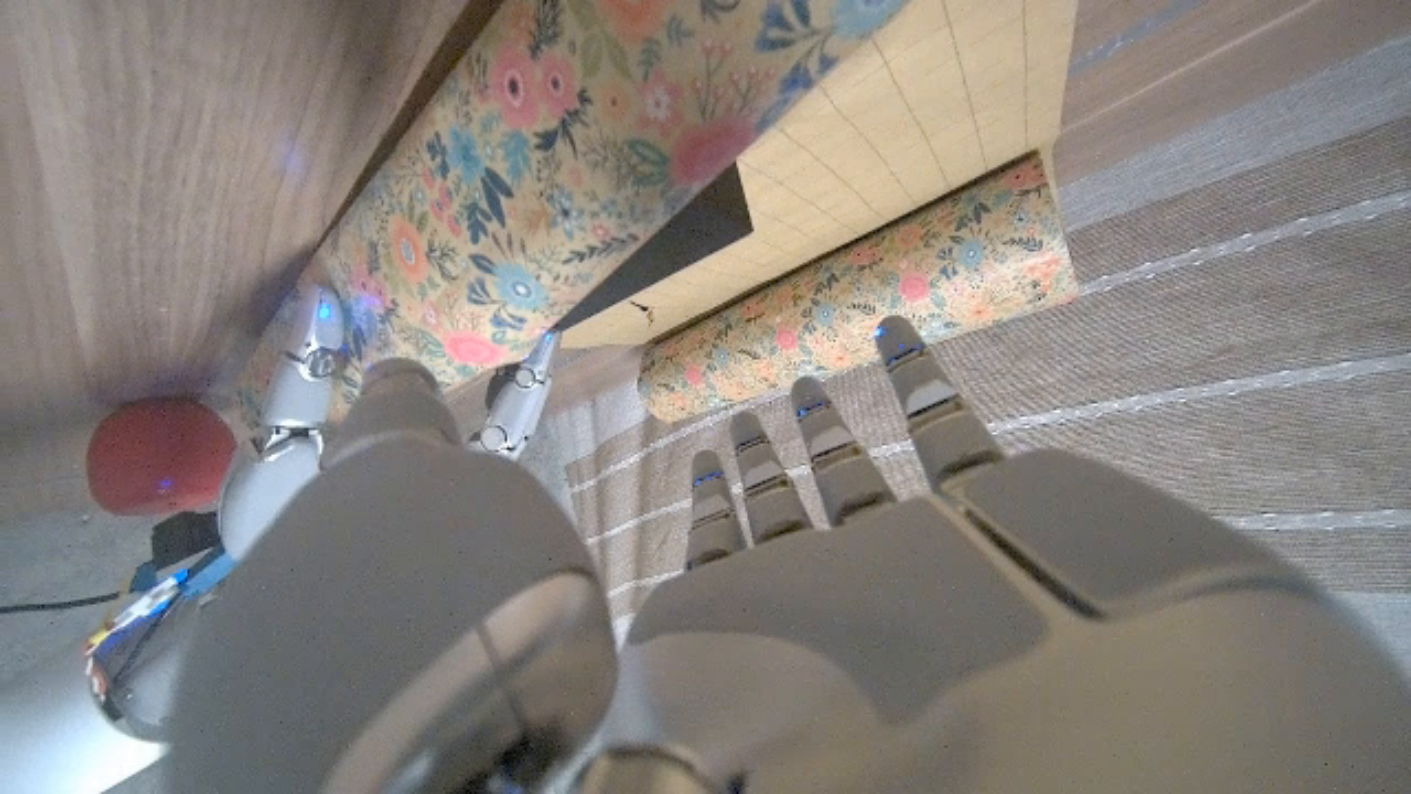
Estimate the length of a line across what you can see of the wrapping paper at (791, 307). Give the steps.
Real size: about 43.6 cm
Edge pixels: (644, 353), (1059, 225)
Size in pixels = sqrt((1059 - 644)^2 + (353 - 225)^2) = 434 px
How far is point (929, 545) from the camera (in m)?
0.065
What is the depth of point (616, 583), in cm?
105.1
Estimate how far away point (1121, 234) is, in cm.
46.0
